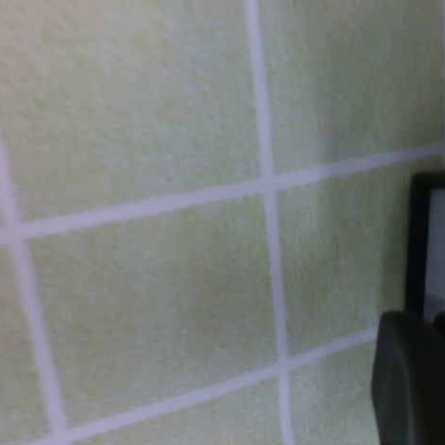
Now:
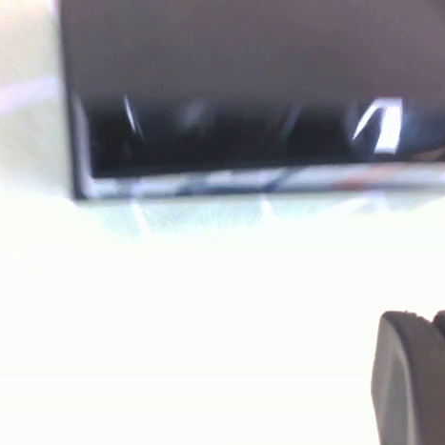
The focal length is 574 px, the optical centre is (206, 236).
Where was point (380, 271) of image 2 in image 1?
out of view
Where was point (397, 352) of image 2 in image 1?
on the gripper
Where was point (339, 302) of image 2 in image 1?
out of view
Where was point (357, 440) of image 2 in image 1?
out of view
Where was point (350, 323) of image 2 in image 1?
out of view
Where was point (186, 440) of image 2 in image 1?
out of view
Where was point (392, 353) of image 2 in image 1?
on the gripper
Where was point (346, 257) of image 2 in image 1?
out of view
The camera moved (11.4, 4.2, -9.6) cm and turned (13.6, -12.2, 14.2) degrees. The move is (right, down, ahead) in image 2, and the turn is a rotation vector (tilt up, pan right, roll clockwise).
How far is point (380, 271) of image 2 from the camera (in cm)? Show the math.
In image 1: out of view, so can't triangulate
Depth ≈ 26.0 cm
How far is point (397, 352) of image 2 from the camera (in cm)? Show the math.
In image 1: it moves with the camera, so can't triangulate
Depth ≈ 9.8 cm
